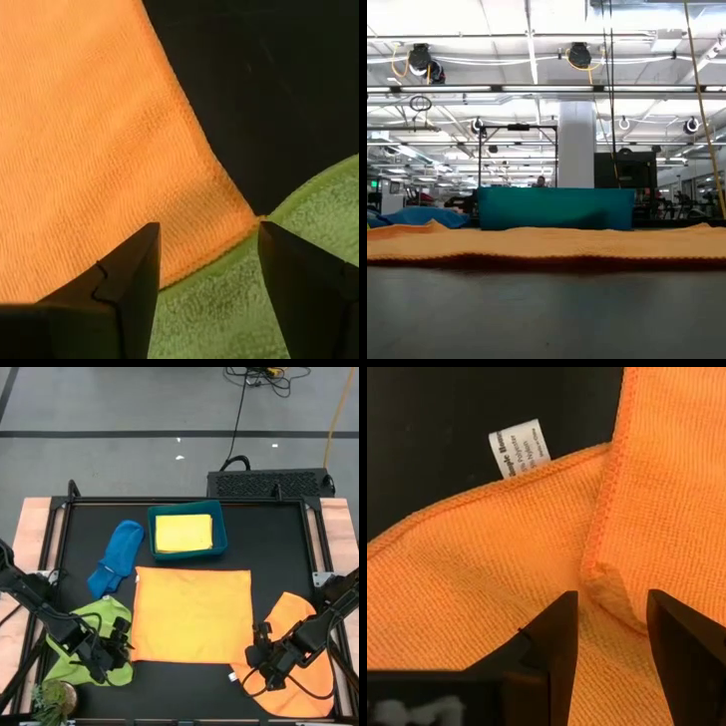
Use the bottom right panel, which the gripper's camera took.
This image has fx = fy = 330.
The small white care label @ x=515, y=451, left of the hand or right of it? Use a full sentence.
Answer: The side of the gripper that the small white care label @ x=515, y=451 is on is the left.
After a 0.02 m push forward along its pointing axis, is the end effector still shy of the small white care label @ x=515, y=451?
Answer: yes
